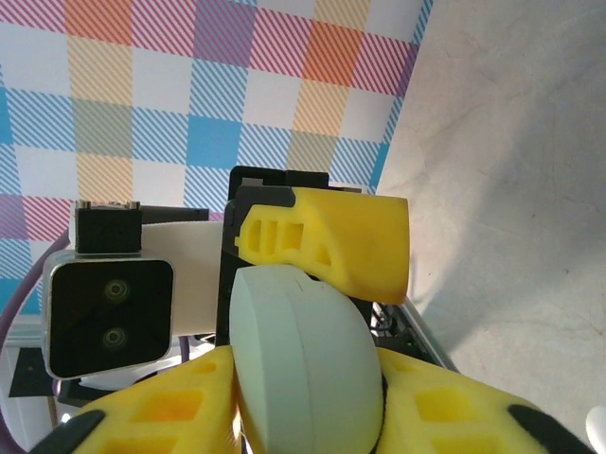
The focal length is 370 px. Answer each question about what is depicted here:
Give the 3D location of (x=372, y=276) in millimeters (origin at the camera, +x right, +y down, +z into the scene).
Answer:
(17, 11, 84)

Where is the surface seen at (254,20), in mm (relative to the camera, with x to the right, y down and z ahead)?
(-67, -317, 562)

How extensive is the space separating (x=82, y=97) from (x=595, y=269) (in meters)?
0.673

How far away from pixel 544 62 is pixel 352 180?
1.308 feet

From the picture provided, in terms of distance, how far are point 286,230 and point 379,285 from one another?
33mm

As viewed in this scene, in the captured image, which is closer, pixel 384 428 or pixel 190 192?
pixel 384 428

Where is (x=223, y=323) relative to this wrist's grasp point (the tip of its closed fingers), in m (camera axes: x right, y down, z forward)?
(-0.032, 0.004, 0.060)

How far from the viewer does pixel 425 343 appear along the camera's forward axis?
49.2 cm

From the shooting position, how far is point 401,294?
0.086 meters

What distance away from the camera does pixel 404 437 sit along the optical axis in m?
0.062

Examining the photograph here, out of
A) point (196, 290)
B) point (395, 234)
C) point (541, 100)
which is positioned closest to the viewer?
point (395, 234)

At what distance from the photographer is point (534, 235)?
0.350 metres

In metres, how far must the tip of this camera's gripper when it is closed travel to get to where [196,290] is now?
0.084

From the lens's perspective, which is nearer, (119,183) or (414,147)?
(414,147)

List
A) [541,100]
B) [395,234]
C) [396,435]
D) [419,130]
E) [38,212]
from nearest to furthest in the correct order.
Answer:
1. [396,435]
2. [395,234]
3. [541,100]
4. [419,130]
5. [38,212]

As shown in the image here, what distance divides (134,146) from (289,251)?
0.598 m

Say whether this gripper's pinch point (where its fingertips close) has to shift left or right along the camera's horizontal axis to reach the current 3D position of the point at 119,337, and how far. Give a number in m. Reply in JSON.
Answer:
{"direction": "left", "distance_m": 0.067}

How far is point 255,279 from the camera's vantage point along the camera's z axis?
0.084 m

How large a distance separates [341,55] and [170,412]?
0.634m

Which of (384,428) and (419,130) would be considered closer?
(384,428)

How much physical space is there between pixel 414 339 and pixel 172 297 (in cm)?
43.9

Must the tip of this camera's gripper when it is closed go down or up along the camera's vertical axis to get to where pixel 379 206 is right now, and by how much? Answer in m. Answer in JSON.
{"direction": "up", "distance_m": 0.041}

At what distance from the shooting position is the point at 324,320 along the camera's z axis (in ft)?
0.246

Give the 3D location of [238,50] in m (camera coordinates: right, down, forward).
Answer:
(-0.094, -0.278, 0.578)

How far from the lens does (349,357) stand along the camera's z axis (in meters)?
0.071

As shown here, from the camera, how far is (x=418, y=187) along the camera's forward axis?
54.5cm

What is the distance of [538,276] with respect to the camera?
0.342 metres
